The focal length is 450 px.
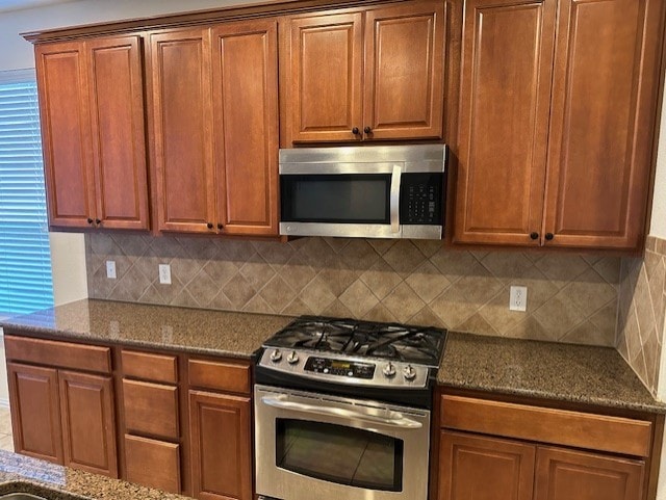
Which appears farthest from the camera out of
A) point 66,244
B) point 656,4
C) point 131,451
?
point 66,244

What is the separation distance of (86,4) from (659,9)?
3.09 meters

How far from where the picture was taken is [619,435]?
159 centimetres

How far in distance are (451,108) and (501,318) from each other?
106cm

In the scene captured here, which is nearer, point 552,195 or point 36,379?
point 552,195

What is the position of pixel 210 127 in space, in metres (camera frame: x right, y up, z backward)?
(-0.62, 0.62, -2.28)

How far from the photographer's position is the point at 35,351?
7.89 feet

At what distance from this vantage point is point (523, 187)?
1.88m

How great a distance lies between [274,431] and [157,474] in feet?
2.40

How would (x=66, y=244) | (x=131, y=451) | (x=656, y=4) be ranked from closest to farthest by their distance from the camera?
(x=656, y=4)
(x=131, y=451)
(x=66, y=244)

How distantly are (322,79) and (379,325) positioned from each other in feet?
4.10

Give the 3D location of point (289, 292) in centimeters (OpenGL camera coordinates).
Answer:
(-25, -25, -260)

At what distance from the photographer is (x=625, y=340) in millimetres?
1964

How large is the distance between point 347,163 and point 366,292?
2.56ft

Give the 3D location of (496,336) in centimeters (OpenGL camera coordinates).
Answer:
(83, -43, -227)

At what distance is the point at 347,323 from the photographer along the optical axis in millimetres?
2383

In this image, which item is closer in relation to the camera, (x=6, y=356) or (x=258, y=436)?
(x=258, y=436)

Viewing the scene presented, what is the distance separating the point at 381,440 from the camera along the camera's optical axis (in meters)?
1.84

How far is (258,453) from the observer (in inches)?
79.4

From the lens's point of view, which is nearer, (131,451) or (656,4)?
(656,4)

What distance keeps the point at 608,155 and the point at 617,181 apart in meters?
0.11

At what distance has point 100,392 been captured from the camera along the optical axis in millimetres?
2305

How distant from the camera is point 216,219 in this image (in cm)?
234
